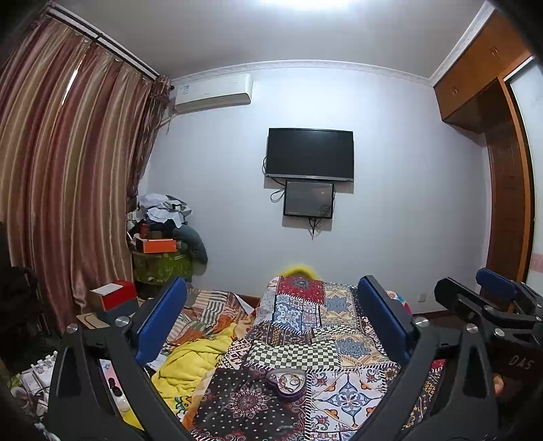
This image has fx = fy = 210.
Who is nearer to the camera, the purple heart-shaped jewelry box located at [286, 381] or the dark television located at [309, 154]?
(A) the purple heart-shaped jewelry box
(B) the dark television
(A) the purple heart-shaped jewelry box
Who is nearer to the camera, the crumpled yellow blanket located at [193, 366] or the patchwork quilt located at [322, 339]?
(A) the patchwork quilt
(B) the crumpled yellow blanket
(B) the crumpled yellow blanket
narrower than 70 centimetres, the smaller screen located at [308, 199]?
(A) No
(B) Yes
(B) Yes
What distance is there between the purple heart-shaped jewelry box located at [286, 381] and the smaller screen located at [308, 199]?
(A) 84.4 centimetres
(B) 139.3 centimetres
(B) 139.3 centimetres
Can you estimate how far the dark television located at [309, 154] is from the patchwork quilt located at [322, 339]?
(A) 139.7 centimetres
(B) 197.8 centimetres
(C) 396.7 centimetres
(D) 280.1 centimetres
(A) 139.7 centimetres
